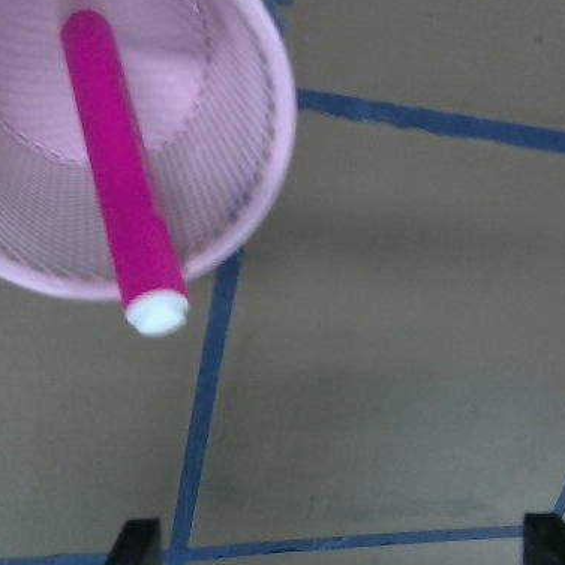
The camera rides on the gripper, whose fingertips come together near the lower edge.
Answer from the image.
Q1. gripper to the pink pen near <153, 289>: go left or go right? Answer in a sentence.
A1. To grasp the pink pen near <153, 289>, the jaws have to slide left.

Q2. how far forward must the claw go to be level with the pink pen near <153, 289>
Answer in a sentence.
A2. Moving straight along its axis, the tool tip reaches the level of the pink pen near <153, 289> after 0.7 centimetres.

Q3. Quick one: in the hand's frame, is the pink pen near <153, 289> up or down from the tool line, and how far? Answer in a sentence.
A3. In the tool frame, the up-or-down offset from the tool line to the pink pen near <153, 289> is 5.7 centimetres up.

